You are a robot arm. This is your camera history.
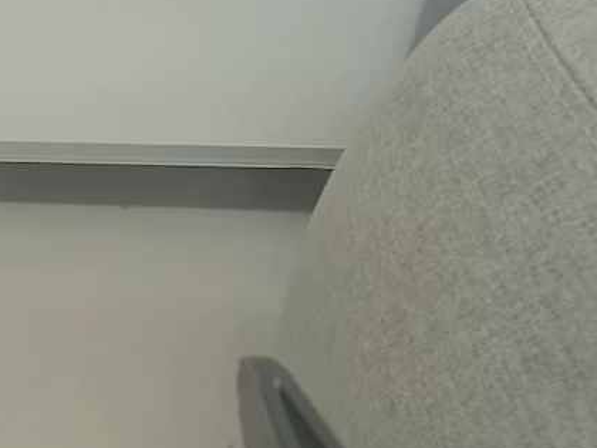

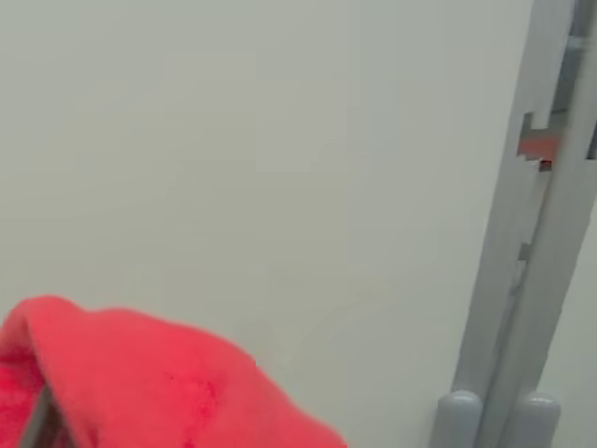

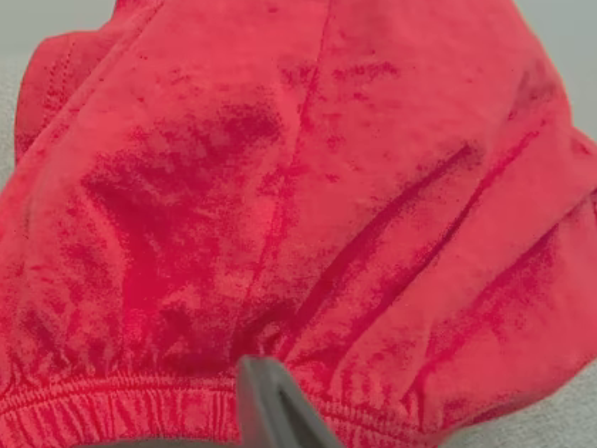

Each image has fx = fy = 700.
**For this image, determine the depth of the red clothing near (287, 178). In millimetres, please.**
Depth: 192 millimetres.

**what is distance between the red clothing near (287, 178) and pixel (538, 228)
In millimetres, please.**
Straight line: 66 millimetres.

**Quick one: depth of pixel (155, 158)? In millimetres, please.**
Around 185 millimetres.

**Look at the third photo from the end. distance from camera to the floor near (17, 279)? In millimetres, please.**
Its depth is about 547 millimetres.

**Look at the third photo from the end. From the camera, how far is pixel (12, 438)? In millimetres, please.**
Looks like 435 millimetres.

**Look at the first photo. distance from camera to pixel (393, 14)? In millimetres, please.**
Depth: 549 millimetres.

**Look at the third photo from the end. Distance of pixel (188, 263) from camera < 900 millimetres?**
Yes

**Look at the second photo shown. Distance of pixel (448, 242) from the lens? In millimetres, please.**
Pixel (448, 242) sits about 704 millimetres away.

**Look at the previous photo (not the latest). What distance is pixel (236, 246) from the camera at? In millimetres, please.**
It's roughly 686 millimetres from the lens.

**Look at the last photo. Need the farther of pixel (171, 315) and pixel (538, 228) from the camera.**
Pixel (538, 228), by depth.

